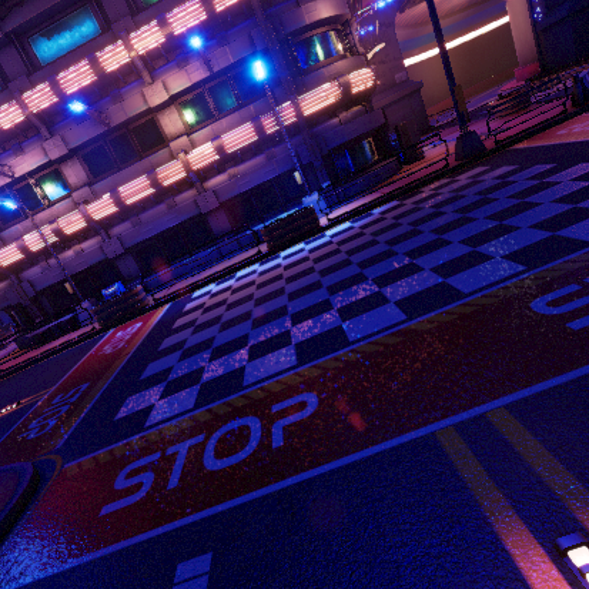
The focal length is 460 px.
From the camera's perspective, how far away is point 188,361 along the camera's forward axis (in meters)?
9.60

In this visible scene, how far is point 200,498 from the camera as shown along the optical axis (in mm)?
4672

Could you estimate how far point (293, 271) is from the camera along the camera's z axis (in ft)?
44.7

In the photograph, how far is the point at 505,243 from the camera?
8275 millimetres

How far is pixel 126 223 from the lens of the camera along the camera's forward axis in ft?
70.5

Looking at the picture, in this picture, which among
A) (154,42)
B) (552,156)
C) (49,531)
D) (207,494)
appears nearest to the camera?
(207,494)

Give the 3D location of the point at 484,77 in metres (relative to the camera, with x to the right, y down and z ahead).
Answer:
(30.01, -33.81, 79.95)

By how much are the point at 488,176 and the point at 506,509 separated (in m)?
13.0

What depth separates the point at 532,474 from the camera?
3.31 m

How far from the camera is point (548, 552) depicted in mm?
2690

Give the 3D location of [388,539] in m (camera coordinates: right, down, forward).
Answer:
(0.70, 1.84, 3.22)

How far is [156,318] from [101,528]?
11.7 metres

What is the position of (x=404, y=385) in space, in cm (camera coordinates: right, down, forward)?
(125, 107, 519)

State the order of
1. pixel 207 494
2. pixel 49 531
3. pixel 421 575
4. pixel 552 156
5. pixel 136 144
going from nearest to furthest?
pixel 421 575 → pixel 207 494 → pixel 49 531 → pixel 552 156 → pixel 136 144

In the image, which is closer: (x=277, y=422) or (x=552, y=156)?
(x=277, y=422)

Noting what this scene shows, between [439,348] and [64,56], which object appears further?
[64,56]

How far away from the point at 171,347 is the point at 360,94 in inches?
623

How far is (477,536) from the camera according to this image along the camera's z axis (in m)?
2.98

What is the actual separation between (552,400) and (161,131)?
814 inches

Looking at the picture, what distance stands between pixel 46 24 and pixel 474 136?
58.1 feet

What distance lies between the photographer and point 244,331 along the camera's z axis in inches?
392

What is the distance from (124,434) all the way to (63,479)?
1133 millimetres

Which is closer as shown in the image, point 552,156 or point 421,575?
point 421,575
